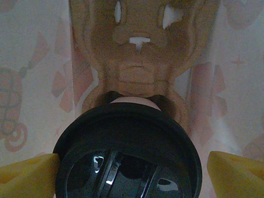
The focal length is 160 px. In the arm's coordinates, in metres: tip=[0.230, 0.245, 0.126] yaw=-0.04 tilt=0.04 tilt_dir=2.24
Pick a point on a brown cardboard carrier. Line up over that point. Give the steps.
Brown cardboard carrier: at (140, 70)
Going straight down, the gripper lands at: (134, 160)
Gap right in the picture ≈ 0.005 m
Gap up in the picture ≈ 0.036 m
Picture right, in the arm's axes = (cos(yaw), sin(yaw)) = (cos(-0.04), sin(-0.04)) = (0.999, -0.040)
Picture up, in the arm's axes = (-sin(yaw), cos(yaw)) = (0.040, 0.999)
Move = gap right × picture right + gap up × picture up = 0.005 × (0.999, -0.040) + 0.036 × (0.040, 0.999) = (0.006, 0.036) m
New position = tip + move = (0.230, 0.245) + (0.006, 0.036) = (0.236, 0.281) m
Distance to move = √(0.006² + 0.036²) = 0.036 m
Lined up before the move (within 0.02 m)? 0.036 ≥ 0.02, so no
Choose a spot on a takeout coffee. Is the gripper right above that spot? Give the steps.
Takeout coffee: at (128, 152)
Going straight down, the gripper lands at: (134, 160)
Gap right in the picture ≈ -0.003 m
Gap up in the picture ≈ 0.017 m
Picture right, in the arm's axes = (cos(yaw), sin(yaw)) = (cos(-0.04), sin(-0.04)) = (0.999, -0.040)
Picture up, in the arm's axes = (-sin(yaw), cos(yaw)) = (0.040, 0.999)
Move = gap right × picture right + gap up × picture up = -0.003 × (0.999, -0.040) + 0.017 × (0.040, 0.999) = (-0.002, 0.017) m
New position = tip + move = (0.230, 0.245) + (-0.002, 0.017) = (0.228, 0.262) m
Distance to move = √((-0.002)² + 0.017²) = 0.017 m
Lined up (within 0.02 m)? 0.017 < 0.02, so yes
